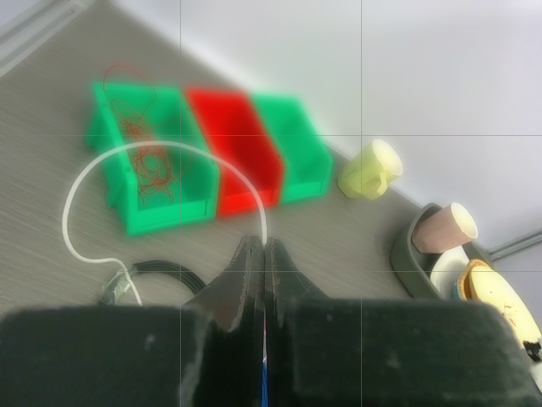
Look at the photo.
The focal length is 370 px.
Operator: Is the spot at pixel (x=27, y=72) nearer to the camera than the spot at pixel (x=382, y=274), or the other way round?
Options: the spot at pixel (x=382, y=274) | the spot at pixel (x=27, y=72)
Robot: the spot at pixel (x=27, y=72)
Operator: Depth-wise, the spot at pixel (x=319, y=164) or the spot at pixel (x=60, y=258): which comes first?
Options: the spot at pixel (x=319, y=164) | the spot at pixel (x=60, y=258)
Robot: the spot at pixel (x=60, y=258)
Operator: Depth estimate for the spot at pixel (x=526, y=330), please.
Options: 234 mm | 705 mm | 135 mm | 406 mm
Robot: 705 mm
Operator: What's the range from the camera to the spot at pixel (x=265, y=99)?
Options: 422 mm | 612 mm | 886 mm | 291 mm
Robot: 612 mm
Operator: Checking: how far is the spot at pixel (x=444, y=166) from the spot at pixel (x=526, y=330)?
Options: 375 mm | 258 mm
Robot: 375 mm
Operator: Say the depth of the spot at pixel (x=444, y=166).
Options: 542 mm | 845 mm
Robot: 845 mm
